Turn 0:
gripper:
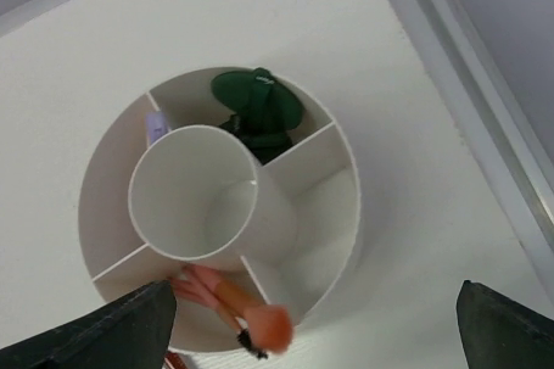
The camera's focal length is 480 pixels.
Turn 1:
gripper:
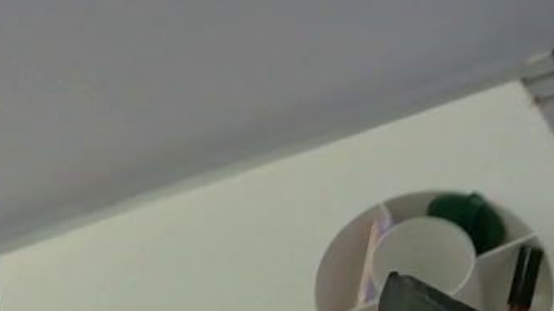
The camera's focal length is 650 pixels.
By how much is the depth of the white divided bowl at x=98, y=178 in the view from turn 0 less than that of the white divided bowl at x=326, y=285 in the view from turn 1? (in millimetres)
194 millimetres.

